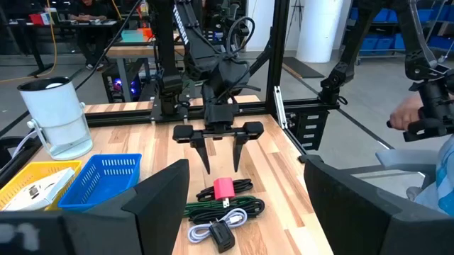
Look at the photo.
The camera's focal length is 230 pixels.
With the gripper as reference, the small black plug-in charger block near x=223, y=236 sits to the left.
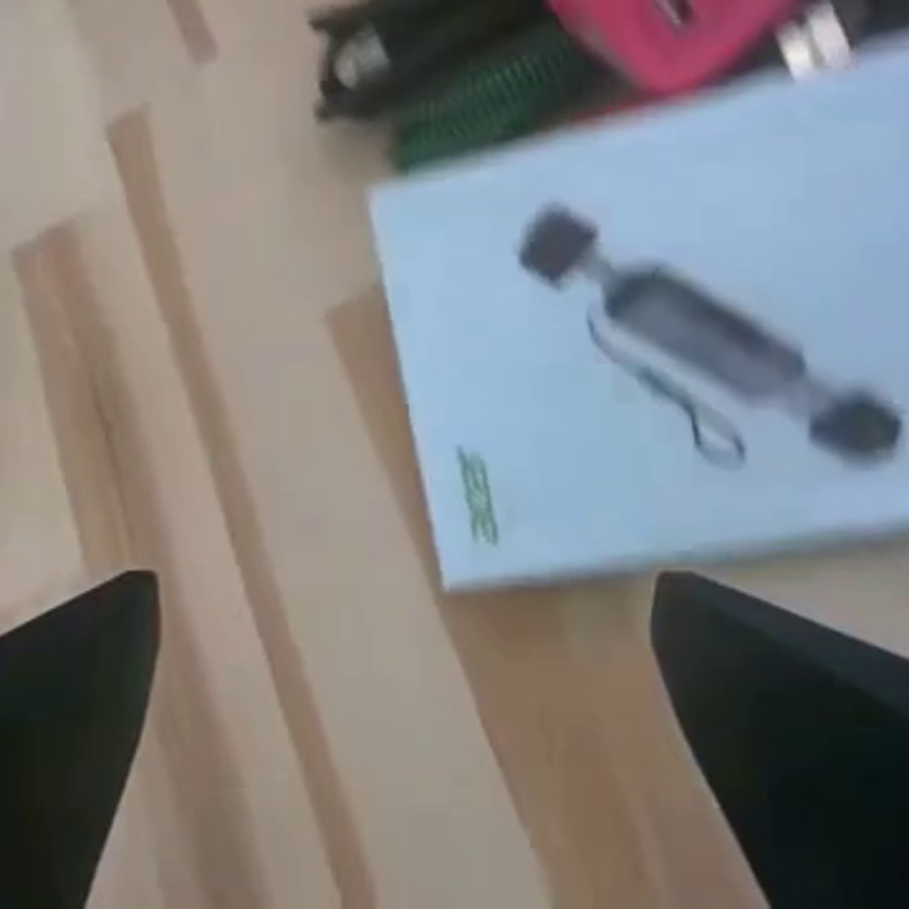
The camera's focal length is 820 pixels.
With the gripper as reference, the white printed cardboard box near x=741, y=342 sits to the right.
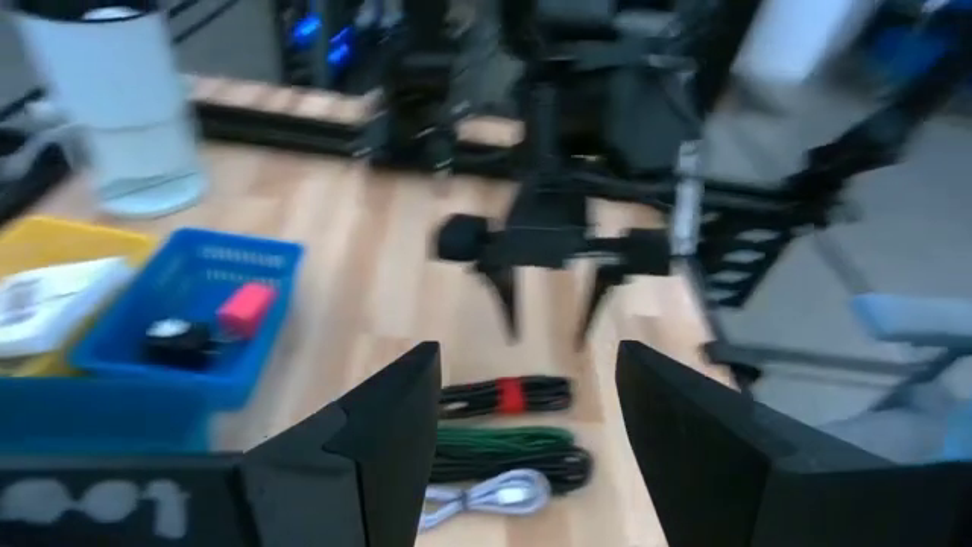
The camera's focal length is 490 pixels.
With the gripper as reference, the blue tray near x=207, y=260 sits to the left.
